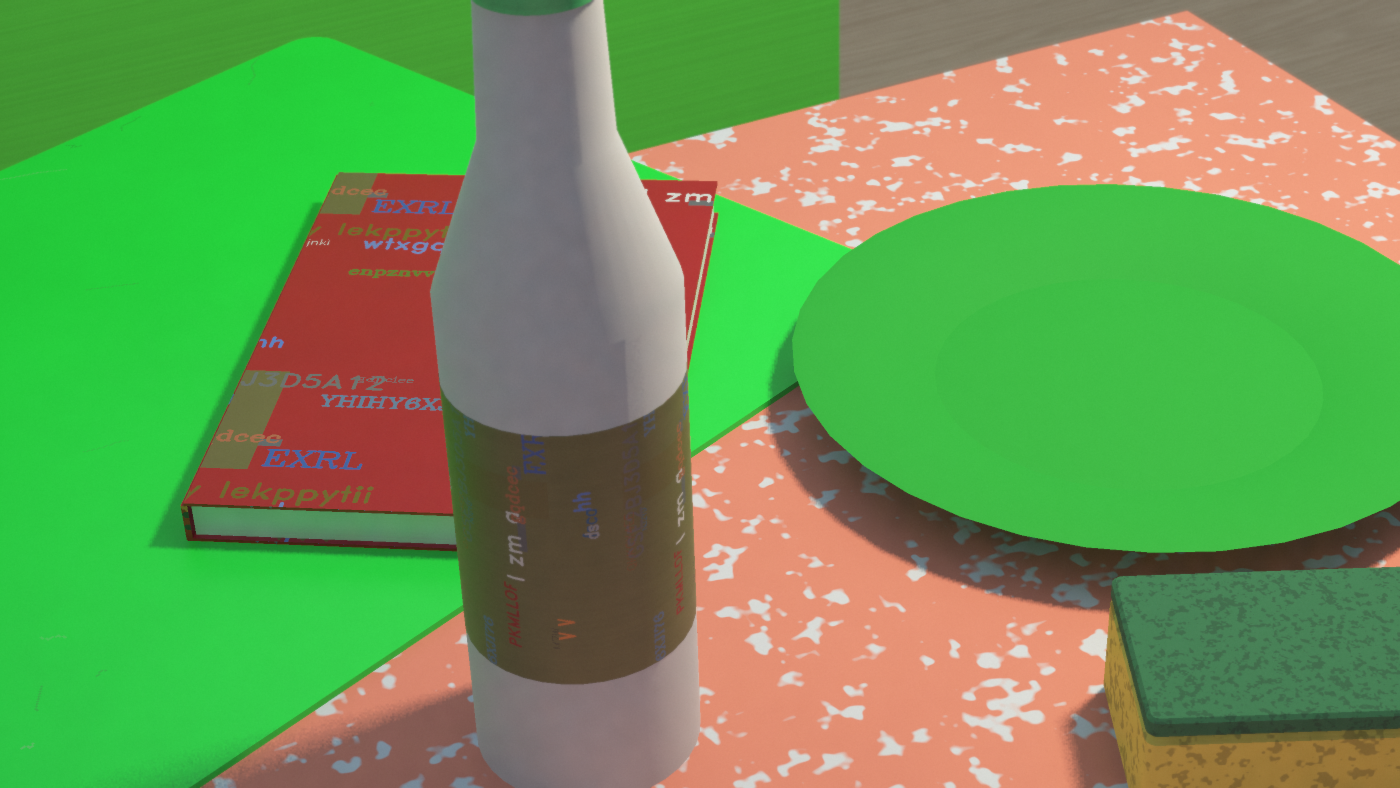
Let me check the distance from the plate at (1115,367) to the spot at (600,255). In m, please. About 0.279 metres.
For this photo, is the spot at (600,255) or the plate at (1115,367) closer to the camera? The spot at (600,255).
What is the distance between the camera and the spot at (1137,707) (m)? About 0.602 metres.
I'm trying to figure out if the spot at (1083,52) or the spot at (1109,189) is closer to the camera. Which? The spot at (1109,189).
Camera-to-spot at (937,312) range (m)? About 0.799 metres.
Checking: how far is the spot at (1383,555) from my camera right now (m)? About 0.699 metres.
